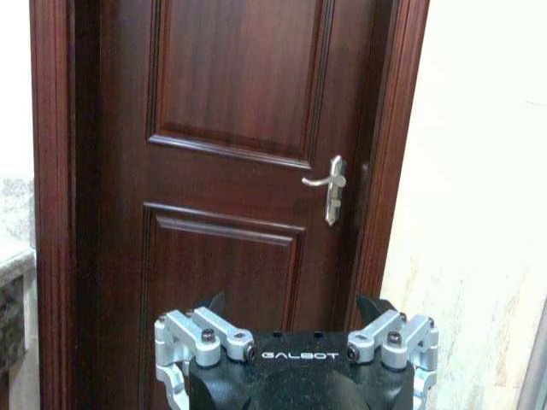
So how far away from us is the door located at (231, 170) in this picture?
Around 78.8 cm

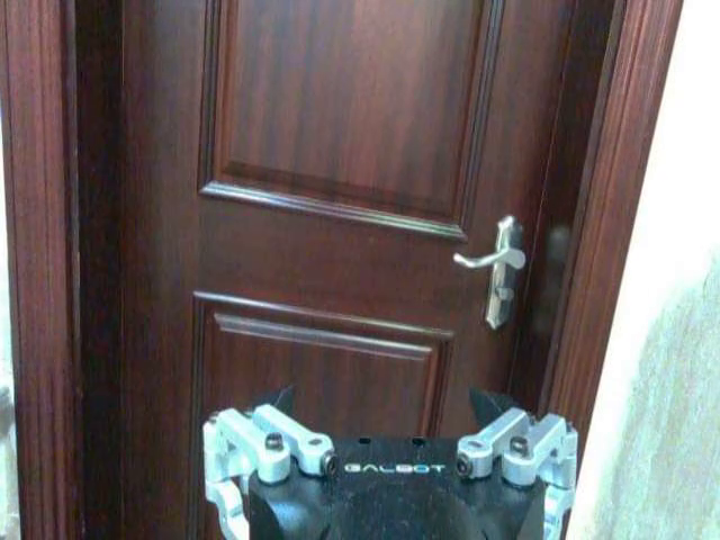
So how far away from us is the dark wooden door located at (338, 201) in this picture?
Around 62.7 cm

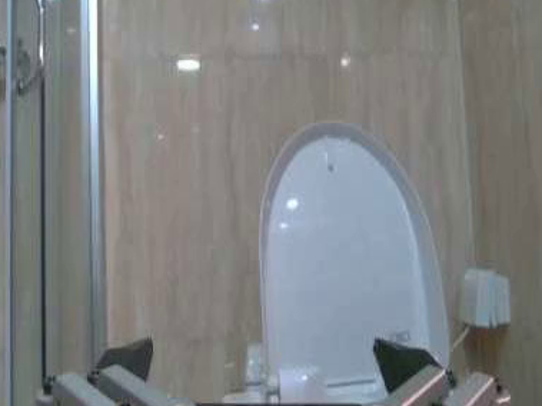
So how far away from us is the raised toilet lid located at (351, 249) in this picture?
Around 106.6 cm

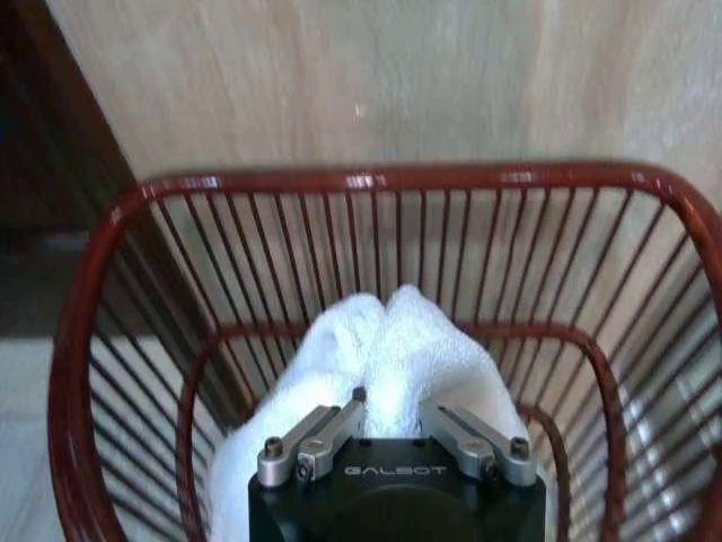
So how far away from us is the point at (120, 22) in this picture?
Around 23.9 cm

